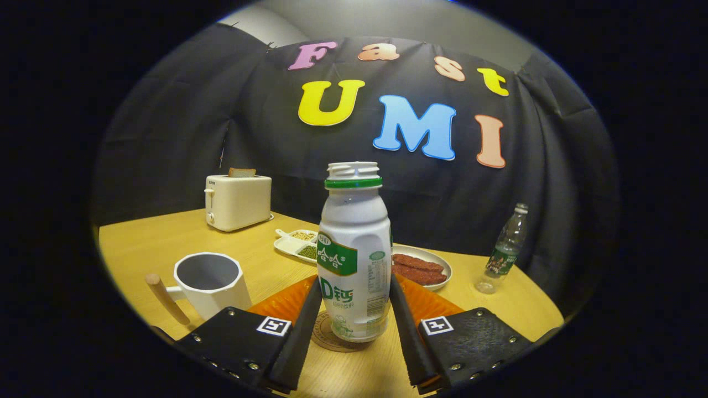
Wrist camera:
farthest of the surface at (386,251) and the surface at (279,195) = surface at (279,195)
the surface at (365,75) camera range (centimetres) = 68.3
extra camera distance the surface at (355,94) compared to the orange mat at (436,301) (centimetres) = 62.1
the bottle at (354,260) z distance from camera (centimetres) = 10.4
